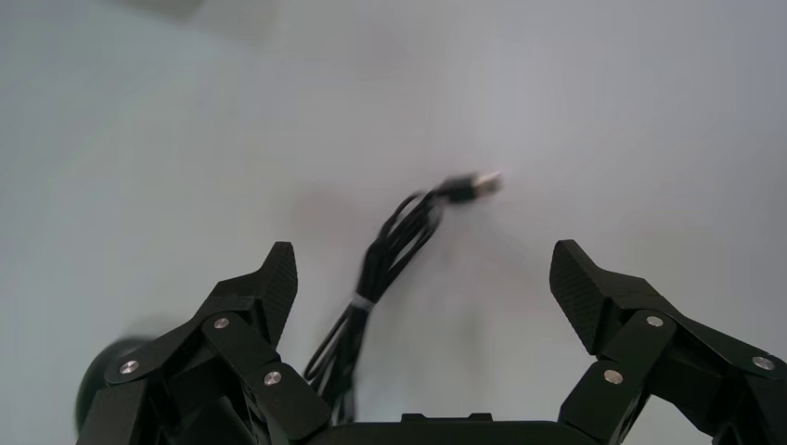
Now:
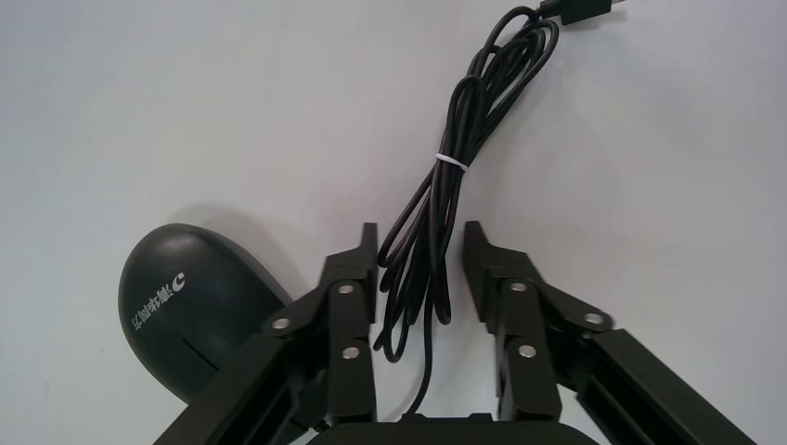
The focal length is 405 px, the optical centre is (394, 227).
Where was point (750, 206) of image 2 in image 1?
[577, 355]
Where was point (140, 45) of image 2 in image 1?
[131, 192]
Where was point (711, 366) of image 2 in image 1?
out of view
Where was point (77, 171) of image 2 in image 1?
[54, 289]
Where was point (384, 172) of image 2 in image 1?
[322, 312]
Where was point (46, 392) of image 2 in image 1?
out of view
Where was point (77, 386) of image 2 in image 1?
out of view
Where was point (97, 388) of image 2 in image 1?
out of view
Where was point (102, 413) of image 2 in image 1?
out of view
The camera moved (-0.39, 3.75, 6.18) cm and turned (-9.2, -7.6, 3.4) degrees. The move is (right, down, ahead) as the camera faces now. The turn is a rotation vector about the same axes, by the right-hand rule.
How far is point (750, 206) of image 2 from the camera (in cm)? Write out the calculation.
Same point in image 1: (577, 355)
Lens distortion: small
Corrected for the turn = (577, 355) rotated by (9.2, 7.6, -3.4) degrees = (644, 280)
Parallax in x = 644 - 750 = -106 px
Pixels from centre = 644 - 394 = 250 px
Depth = (focal length × move right - pixels from centre × move ahead) / parallax = (405 × (-0.39) - 250 × 6.18) / (-106) = (-157.95 - 1545) / (-106) = -1702.95 / (-106) = 16.1 cm
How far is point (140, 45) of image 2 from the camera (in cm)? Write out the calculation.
Same point in image 1: (131, 192)
Lens distortion: small
Corrected for the turn = (131, 192) rotated by (9.2, 7.6, -3.4) degrees = (193, 144)
Parallax in y = 144 - 45 = 99 px
Pixels from centre = 144 - 227 = -83 px
Depth = (focal length × move down - pixels from centre × move ahead) / parallax = (405 × 3.75 - (-83) × 6.18) / 99 = (1518.75 - (-512.94)) / 99 = 2031.69 / 99 = 20.5 cm
